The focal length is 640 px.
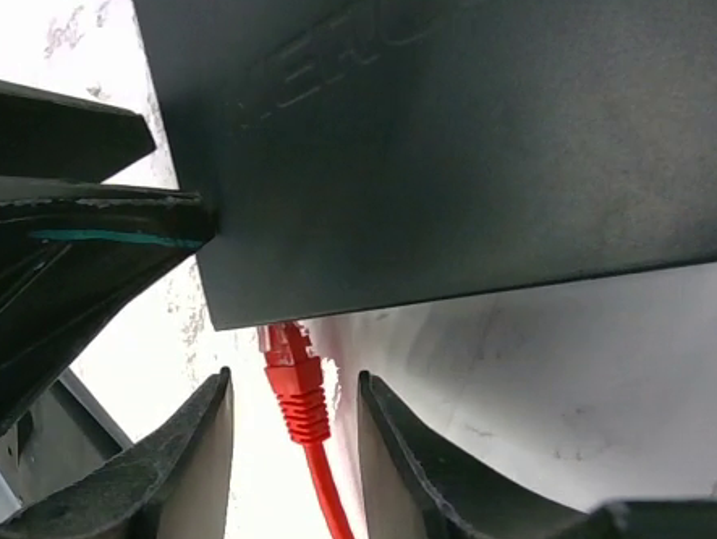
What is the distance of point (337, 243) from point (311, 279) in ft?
0.037

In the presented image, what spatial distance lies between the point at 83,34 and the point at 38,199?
0.140 metres

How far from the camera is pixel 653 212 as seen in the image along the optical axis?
87mm

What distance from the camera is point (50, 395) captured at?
1.017 feet

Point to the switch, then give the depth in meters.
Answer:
[517, 122], 0.098 meters

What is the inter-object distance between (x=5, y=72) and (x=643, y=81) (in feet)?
0.942

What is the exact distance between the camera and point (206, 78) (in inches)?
5.68

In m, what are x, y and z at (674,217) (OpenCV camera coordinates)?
(0.041, -0.007, 0.086)

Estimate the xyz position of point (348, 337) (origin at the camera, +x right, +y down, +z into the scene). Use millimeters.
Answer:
(-3, 18, 165)

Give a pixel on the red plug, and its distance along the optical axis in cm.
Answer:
(290,371), 15.8 cm

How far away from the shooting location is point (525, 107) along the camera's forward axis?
9.6 centimetres

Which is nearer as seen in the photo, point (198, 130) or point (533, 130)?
point (533, 130)

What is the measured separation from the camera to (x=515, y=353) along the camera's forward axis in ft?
0.439

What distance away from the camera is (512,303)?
0.132 metres

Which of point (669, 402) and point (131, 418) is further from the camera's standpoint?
point (131, 418)

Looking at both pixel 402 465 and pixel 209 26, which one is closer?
pixel 402 465

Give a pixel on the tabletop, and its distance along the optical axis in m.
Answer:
[598,381], 0.123 m

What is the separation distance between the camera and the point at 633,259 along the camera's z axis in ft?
0.294

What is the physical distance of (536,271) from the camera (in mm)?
99

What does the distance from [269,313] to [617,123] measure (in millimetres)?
83
